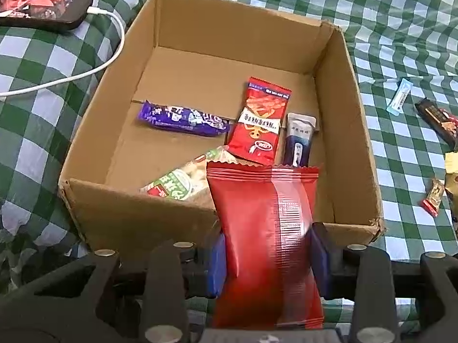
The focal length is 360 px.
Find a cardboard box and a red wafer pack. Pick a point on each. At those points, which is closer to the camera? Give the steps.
Cardboard box: pixel (191, 52), depth ≈ 55.4 cm
Red wafer pack: pixel (253, 141), depth ≈ 45.5 cm
Depths: 45.5 < 55.4
Answer: red wafer pack
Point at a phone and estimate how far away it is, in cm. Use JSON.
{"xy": [8, 6], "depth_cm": 31.0}
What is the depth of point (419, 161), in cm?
55.3
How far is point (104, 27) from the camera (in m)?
0.395
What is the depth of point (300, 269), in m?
0.142
